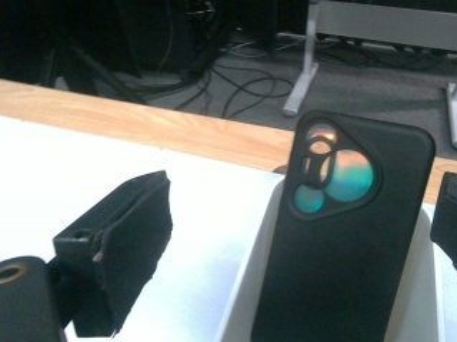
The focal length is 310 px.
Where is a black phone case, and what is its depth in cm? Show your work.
Position in the image: (362, 160)
Endpoints: (277, 221), (407, 250)
Size in pixels = sqrt((407 - 277)^2 + (250 - 221)^2) = 133 px
Real size: about 7.5 cm
Depth = focal length * real size / size in pixels = 310 * 7.5 / 133 = 17.5 cm
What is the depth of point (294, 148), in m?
0.18
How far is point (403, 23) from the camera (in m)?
1.39
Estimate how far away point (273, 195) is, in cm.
19.0
